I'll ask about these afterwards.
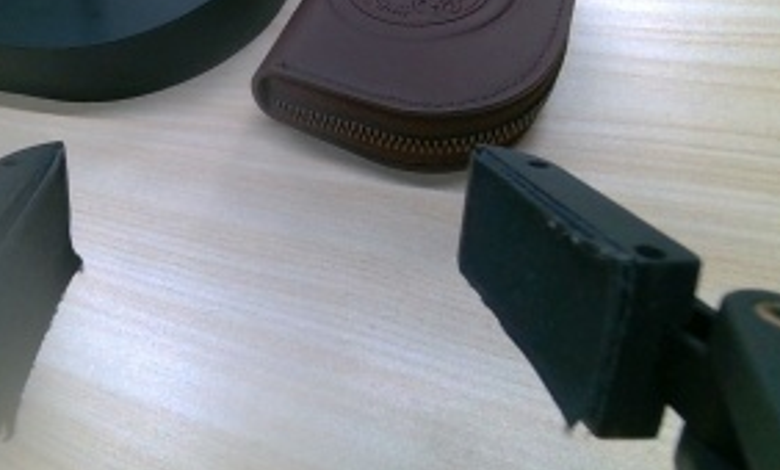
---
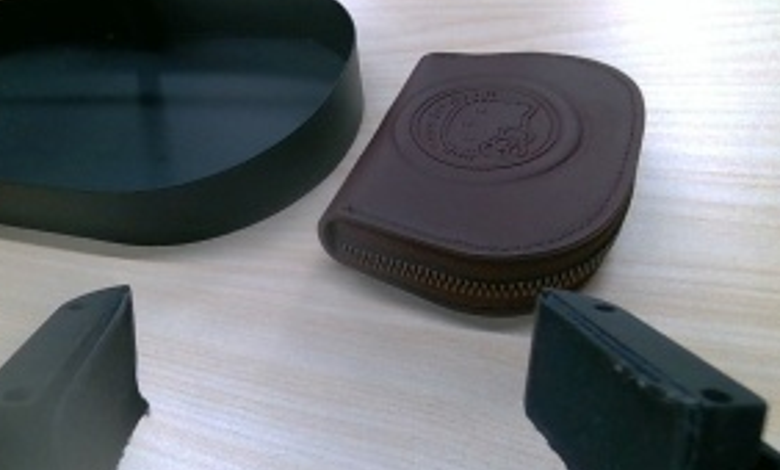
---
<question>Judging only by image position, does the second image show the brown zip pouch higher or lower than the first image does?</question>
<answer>Lower</answer>
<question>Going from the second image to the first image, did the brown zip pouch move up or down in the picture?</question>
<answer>Up</answer>
